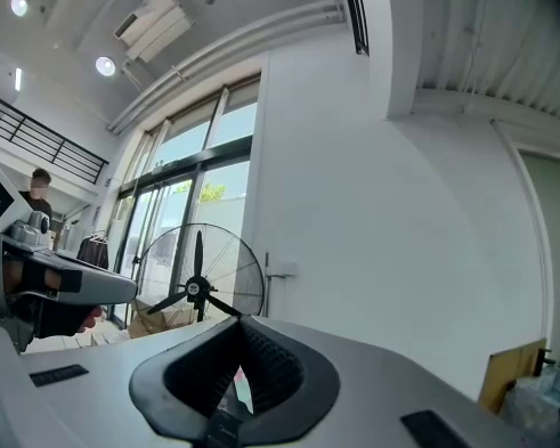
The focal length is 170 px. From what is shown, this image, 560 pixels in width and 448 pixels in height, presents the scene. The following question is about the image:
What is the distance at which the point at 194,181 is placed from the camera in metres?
1.93

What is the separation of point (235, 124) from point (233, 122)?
9.6 cm

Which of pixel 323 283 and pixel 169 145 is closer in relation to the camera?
pixel 323 283

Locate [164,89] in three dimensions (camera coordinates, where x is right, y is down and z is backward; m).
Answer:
(-2.125, -2.739, -2.447)

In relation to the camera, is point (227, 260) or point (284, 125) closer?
point (227, 260)

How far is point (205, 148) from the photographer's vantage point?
2059mm

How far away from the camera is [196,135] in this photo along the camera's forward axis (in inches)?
92.92

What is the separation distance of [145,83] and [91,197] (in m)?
2.98

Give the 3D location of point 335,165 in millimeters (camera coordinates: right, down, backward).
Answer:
(391, -397, -1173)

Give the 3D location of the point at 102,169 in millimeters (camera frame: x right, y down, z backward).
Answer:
(-4399, -1493, -2872)

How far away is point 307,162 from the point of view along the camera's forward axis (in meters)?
1.25

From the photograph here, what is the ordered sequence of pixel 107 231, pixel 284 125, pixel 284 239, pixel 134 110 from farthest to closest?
pixel 134 110, pixel 107 231, pixel 284 125, pixel 284 239

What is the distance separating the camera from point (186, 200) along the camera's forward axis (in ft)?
6.42

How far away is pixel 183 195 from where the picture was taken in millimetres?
2008

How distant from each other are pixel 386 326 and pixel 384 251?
402 mm

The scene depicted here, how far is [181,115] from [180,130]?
0.60 m

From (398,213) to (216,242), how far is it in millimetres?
1101

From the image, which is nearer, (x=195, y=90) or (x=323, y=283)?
(x=323, y=283)

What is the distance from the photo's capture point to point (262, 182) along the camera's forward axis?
51.05 inches

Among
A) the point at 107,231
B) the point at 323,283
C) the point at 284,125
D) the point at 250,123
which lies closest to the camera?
the point at 323,283

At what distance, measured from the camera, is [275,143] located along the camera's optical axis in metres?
1.39

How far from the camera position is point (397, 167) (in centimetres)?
104.7

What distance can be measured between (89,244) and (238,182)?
2.60 metres
